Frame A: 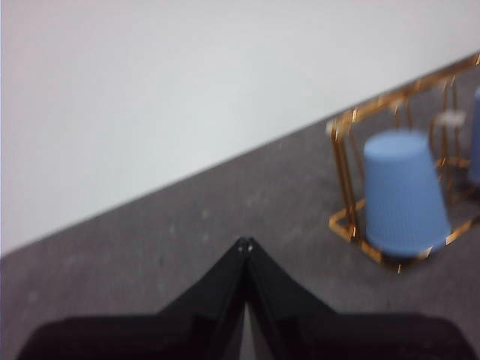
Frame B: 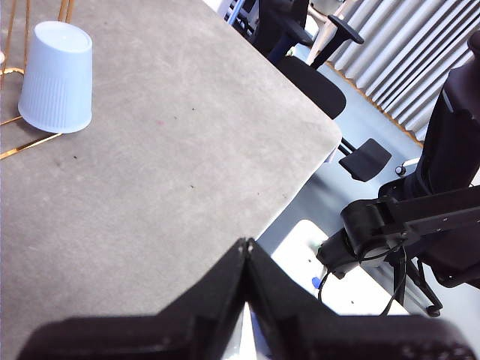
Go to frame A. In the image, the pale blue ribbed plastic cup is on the right.
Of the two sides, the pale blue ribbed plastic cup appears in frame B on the left.
